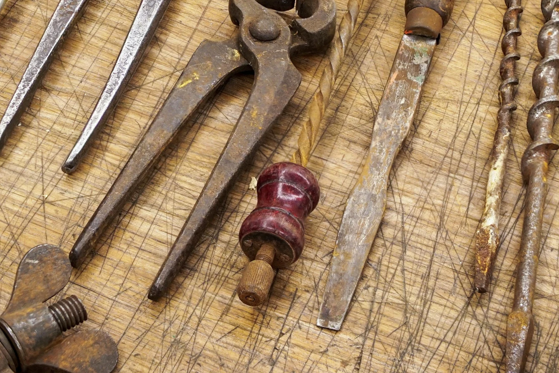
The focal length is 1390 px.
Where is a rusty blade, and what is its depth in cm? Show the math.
Pixel: (375, 176)
Endpoints: (328, 328), (420, 37)
Apparent size = √((420 - 328)² + (328 - 37)²) = 305 px
Physical size ≈ 16.0 cm
Depth = focal length × physical size / apparent size = 1390 × 16.0 / 305 = 72.9 cm
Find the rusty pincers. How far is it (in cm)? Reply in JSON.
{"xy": [205, 78], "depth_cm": 74.9}
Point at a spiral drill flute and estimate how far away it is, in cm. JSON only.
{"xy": [500, 136], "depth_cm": 75.1}
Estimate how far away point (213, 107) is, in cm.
76.5
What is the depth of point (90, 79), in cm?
76.7
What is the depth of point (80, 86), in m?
0.76
